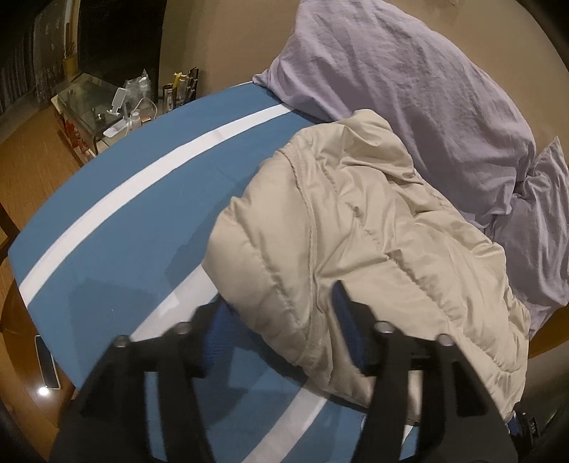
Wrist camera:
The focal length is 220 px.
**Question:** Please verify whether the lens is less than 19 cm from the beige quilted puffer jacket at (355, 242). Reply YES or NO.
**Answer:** YES.

